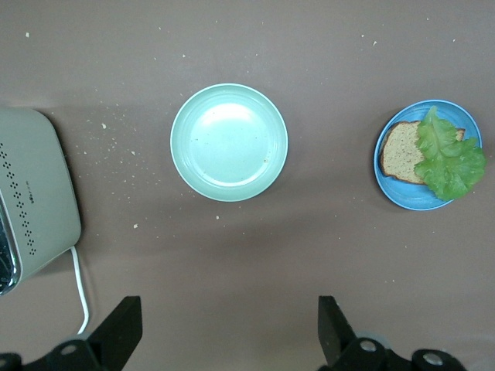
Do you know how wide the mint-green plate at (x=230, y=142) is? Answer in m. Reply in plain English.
It's about 0.199 m across.
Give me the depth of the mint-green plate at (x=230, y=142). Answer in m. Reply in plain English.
0.524 m, roughly.
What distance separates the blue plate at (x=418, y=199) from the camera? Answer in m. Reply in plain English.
0.558 m.
